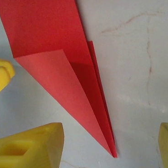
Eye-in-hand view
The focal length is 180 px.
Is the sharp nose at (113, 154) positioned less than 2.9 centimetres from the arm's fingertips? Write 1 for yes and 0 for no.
0
